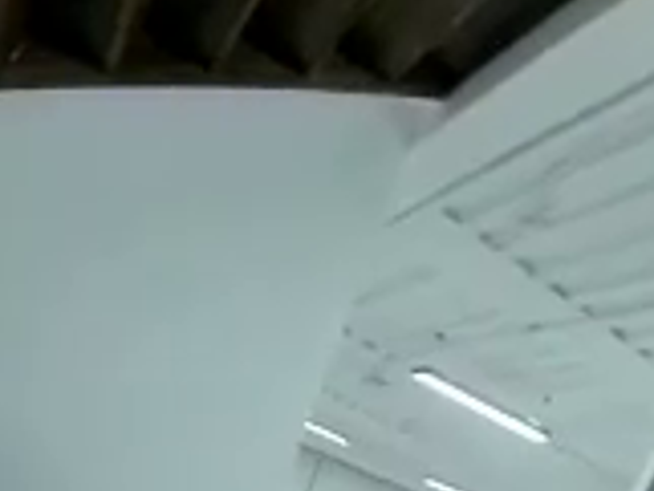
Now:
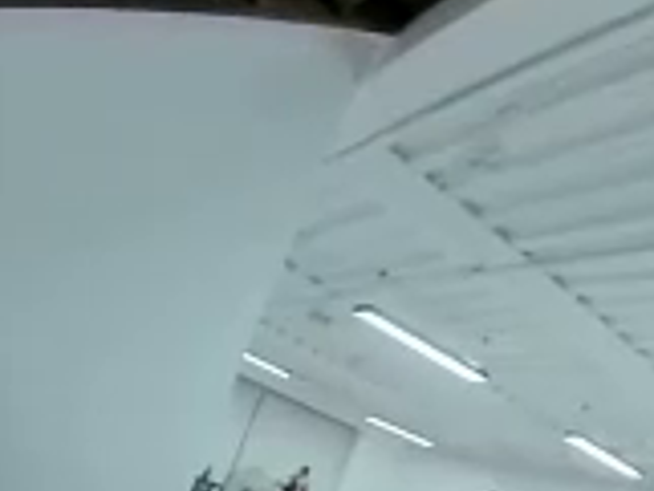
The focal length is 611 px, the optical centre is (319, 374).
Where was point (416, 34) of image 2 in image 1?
[465, 97]
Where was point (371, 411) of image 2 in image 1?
[430, 474]
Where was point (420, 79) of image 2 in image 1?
[470, 140]
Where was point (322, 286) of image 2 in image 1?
[379, 350]
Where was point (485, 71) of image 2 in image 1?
[535, 128]
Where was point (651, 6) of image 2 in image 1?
out of view
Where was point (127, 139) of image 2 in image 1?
[188, 211]
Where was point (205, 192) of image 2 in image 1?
[265, 261]
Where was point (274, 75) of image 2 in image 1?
[328, 143]
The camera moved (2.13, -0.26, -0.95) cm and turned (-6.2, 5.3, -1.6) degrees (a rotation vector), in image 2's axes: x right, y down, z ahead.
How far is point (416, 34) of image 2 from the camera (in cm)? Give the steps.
In image 1: (465, 97)
Lens distortion: too large to triangulate
Depth by eye ≈ 169.5 cm
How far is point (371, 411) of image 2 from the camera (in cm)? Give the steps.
In image 1: (430, 474)
Lens distortion: small
With the camera's turn undone = (430, 474) rotated by (6.2, -5.3, 1.6) degrees = (370, 408)
Disparity in y = 408 - 411 = -3 px, too small to triangulate
Depth by eye ≈ 550.0 cm
